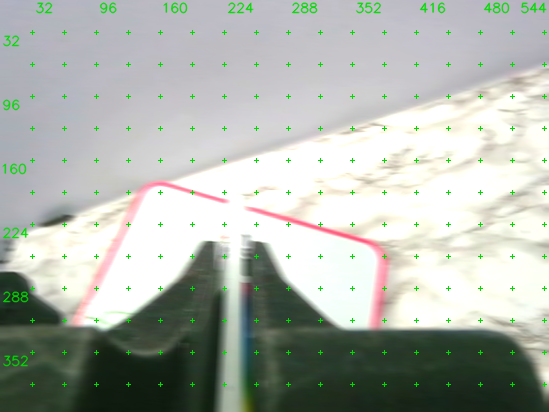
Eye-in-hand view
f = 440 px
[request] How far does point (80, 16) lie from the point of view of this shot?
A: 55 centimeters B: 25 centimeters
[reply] A
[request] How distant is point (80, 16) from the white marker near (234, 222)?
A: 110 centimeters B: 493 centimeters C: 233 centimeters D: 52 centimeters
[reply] D
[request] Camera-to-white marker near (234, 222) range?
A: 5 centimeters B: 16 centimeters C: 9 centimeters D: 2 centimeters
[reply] B
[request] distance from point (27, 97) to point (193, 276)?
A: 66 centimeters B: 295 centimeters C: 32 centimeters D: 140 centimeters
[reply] A
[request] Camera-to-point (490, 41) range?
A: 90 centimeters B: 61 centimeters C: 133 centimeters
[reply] B
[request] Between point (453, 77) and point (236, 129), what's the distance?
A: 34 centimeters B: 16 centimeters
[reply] A
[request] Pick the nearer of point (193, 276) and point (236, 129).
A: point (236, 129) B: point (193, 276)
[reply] B
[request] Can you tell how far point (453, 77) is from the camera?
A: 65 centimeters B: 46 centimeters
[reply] A
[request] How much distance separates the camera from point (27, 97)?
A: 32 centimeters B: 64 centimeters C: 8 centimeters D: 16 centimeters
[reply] B
